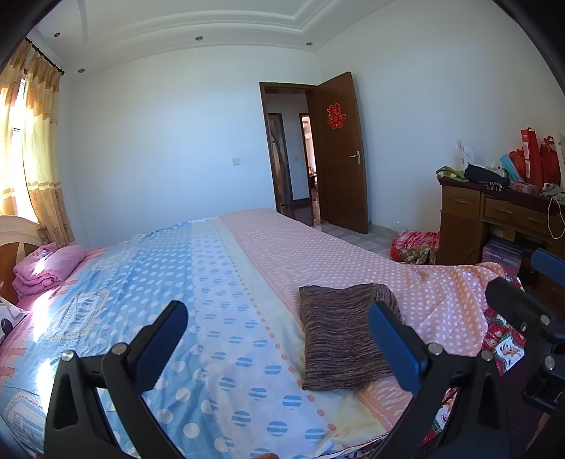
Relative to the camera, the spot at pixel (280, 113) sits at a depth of 389 cm.
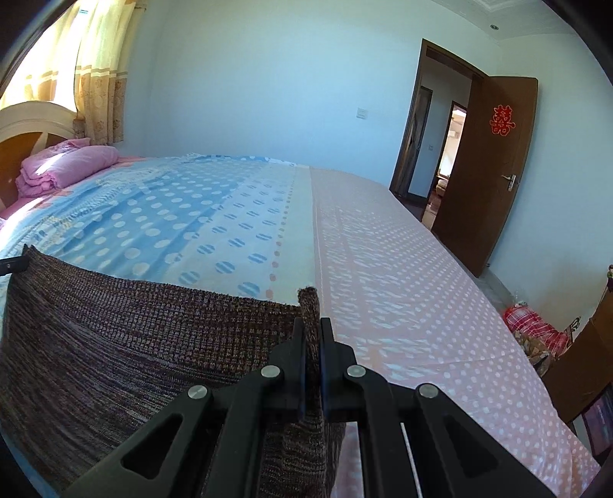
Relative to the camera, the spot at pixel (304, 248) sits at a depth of 41 cm.
